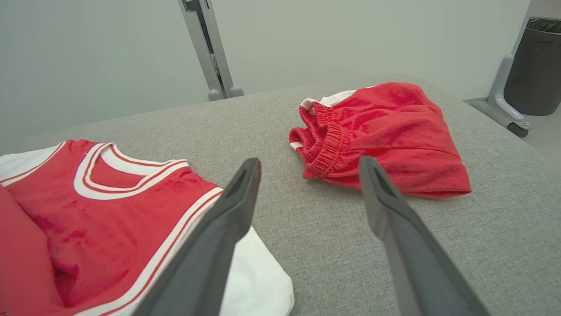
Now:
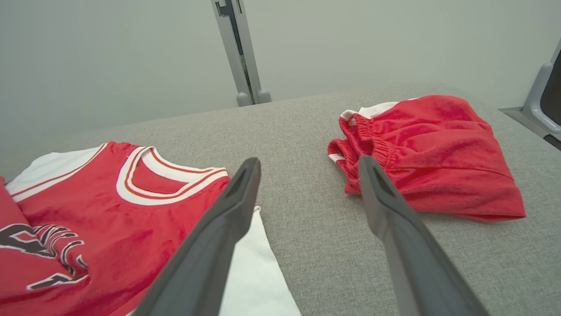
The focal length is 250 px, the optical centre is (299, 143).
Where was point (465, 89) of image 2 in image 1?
[433, 81]
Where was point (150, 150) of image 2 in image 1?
[109, 146]
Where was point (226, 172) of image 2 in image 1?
[188, 163]
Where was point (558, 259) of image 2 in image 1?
[502, 230]
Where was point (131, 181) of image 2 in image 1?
[89, 178]
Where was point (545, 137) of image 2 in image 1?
[508, 125]
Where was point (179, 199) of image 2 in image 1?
[138, 192]
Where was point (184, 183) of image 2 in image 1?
[143, 176]
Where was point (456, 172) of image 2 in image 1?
[404, 151]
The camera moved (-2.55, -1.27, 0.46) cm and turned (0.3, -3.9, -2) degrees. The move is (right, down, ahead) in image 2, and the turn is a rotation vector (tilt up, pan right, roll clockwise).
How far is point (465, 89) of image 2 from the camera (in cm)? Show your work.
Match in image 1: (433, 81)
Lens distortion: small
With the camera's turn undone = (433, 81) rotated by (-0.3, 3.9, 2) degrees = (458, 85)
Shift in x = 458 - 465 = -7 px, too small to triangulate
Depth by eye ≈ 84.6 cm
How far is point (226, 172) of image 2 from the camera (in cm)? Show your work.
Match in image 1: (188, 163)
Lens distortion: small
With the camera's turn undone = (188, 163) rotated by (-0.3, 3.9, 2) degrees = (207, 160)
Shift in x = 207 - 226 = -19 px
Pixels from centre = 207 - 299 = -92 px
Depth = (focal length × move right - pixels from centre × move ahead) / shift = (250 × (-2.55) - (-92) × 0.46) / (-19) = (-637.5 - (-42.32)) / (-19) = -595.18 / (-19) = 31.3 cm
